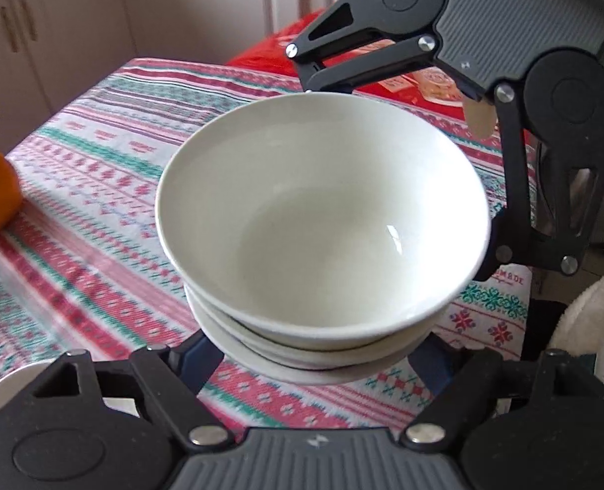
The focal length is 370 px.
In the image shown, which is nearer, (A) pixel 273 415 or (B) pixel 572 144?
(B) pixel 572 144

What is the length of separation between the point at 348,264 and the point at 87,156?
34.5 cm

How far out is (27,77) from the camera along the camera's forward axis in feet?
2.391

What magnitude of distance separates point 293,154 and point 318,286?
0.058 metres

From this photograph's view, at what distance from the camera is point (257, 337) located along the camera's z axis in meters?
0.098

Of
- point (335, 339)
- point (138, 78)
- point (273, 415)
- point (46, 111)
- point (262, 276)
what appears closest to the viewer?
point (335, 339)

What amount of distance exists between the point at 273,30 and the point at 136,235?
76.7 centimetres

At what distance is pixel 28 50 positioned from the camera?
0.688 metres

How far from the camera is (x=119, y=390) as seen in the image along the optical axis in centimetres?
9.1

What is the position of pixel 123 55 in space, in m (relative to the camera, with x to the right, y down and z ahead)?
(-0.609, -0.632, 1.019)

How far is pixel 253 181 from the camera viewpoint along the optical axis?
0.504 ft

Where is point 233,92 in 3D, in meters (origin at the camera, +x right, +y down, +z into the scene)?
(-0.083, -0.182, 0.411)

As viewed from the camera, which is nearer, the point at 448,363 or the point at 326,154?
the point at 448,363

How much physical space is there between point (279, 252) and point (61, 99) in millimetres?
1104

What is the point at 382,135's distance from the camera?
14.8 cm

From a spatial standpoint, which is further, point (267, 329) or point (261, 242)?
point (261, 242)

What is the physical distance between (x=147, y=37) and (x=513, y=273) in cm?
123.5

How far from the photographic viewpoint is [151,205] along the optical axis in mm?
300

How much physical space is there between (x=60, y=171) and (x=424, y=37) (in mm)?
384

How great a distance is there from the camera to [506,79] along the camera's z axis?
117 mm

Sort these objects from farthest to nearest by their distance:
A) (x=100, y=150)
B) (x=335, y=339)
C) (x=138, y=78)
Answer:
(x=138, y=78) > (x=100, y=150) > (x=335, y=339)

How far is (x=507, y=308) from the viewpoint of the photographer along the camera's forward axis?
0.737 ft

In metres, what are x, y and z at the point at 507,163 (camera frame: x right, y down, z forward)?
(0.078, -0.031, 0.123)
